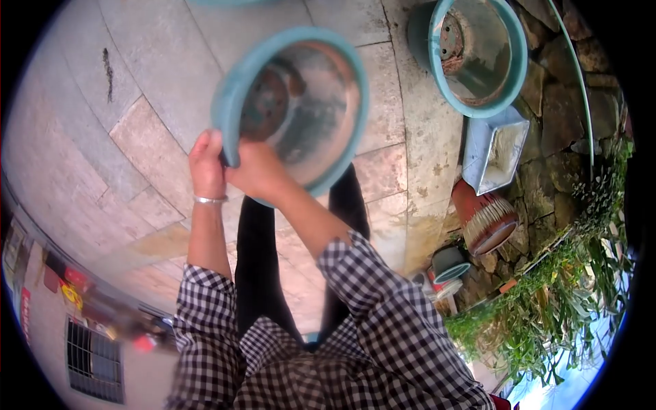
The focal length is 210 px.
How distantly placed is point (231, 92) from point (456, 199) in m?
1.146

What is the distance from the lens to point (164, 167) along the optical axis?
27.05 inches

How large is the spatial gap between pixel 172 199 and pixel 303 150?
2.282ft

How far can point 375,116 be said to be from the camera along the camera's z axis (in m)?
0.665

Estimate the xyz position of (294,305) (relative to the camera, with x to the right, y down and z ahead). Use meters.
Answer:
(-0.263, 1.070, 2.037)

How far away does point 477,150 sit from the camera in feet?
2.145

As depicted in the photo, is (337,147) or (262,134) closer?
(337,147)

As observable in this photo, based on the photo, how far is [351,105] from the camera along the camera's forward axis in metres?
0.498

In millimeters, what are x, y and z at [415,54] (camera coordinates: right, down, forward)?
(299, -468, 481)

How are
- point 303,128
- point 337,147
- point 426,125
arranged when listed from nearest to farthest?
point 337,147
point 303,128
point 426,125

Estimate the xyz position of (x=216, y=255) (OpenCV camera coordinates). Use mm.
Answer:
(-155, 77, 284)

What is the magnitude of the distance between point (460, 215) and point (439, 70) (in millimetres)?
821

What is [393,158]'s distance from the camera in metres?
0.807

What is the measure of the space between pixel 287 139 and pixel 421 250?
1.415m

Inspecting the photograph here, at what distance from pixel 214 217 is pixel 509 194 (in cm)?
122.3

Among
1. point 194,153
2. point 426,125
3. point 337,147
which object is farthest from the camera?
point 426,125

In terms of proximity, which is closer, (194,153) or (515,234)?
(194,153)

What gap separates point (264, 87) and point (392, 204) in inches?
32.25

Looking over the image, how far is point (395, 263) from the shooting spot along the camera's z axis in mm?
1647

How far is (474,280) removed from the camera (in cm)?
141.3

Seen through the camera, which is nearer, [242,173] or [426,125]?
[242,173]

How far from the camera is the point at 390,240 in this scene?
1.340 metres

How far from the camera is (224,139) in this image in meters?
0.278
